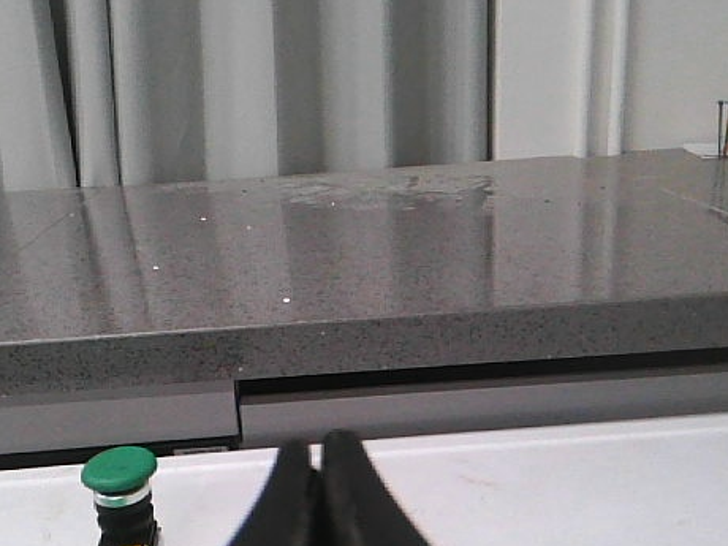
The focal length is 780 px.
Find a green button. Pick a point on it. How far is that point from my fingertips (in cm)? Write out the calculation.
Where the fingertips would meet: pixel (331, 496), depth ≈ 11.7 cm
Green button: pixel (117, 470), depth ≈ 40.1 cm
Forward = object depth - fingertip depth = 40.1 - 11.7 = 28.4 cm
Right of the fingertips ≈ -10.2 cm
Down from the fingertips ≈ 6.5 cm
Straight-line distance = √(forward² + right² + down²) = √(28.4² + (-10.2)² + 6.5²) = 30.9 cm
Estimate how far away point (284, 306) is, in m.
0.564
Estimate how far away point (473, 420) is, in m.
0.570
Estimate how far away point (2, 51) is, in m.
1.061
